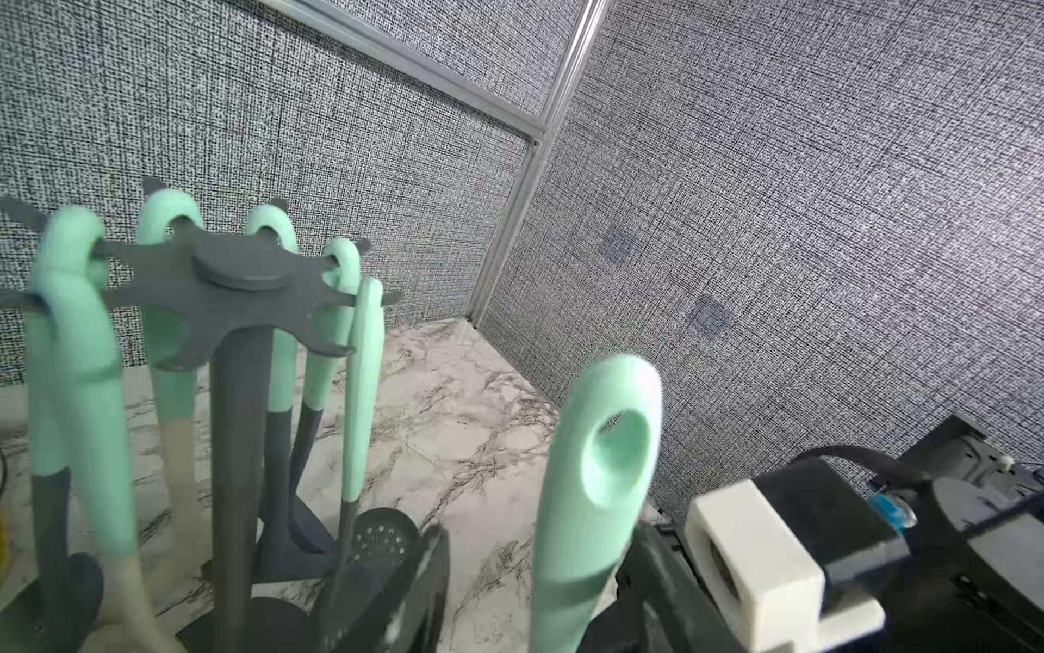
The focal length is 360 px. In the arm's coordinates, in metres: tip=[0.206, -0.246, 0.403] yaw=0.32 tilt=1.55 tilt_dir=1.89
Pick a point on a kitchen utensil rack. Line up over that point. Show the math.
Kitchen utensil rack: pixel (248, 276)
Spot straight below the gripper: (534, 539)
Offset right in the picture ≈ -0.103 m
Offset up in the picture ≈ 0.050 m
Picture right, in the arm's axes = (cos(yaw), sin(yaw)) = (cos(0.32), sin(0.32)) = (0.949, 0.315)
Picture up, in the arm's axes = (-sin(yaw), cos(yaw)) = (-0.315, 0.949)
Move = offset right × picture right + offset up × picture up = -0.103 × (0.949, 0.315) + 0.050 × (-0.315, 0.949) = (-0.113, 0.015) m
Target = tip + move = (0.206, -0.246) + (-0.113, 0.015) = (0.093, -0.231) m
Distance to move = √((-0.113)² + 0.015²) = 0.114 m
Lined up to begin with (within 0.02 m)? 0.114 ≥ 0.02, so no
